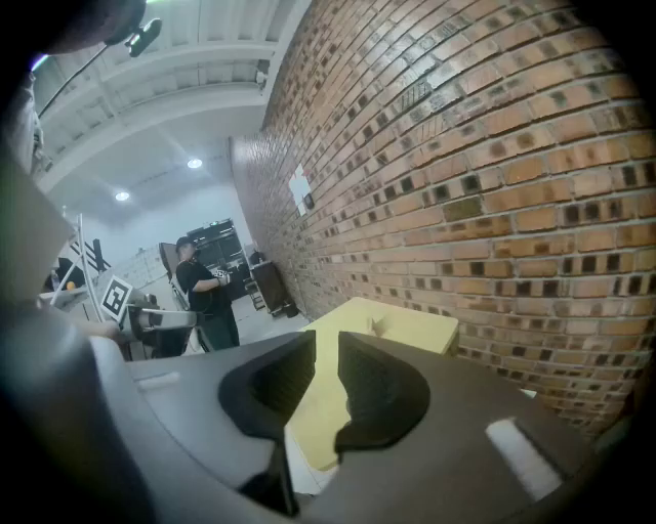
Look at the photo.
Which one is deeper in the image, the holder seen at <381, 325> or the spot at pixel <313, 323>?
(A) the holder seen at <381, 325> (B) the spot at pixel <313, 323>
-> B
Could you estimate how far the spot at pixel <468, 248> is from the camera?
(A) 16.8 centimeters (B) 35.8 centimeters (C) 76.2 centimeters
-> B
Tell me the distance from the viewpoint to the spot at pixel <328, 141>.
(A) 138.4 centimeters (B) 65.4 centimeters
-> B
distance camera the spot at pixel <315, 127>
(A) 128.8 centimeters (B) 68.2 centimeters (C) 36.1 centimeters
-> B
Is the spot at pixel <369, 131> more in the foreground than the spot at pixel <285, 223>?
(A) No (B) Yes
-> B
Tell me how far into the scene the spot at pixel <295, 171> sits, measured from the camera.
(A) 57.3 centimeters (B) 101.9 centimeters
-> B
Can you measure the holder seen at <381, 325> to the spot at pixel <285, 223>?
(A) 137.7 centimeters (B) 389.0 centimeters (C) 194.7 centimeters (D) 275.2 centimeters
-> A
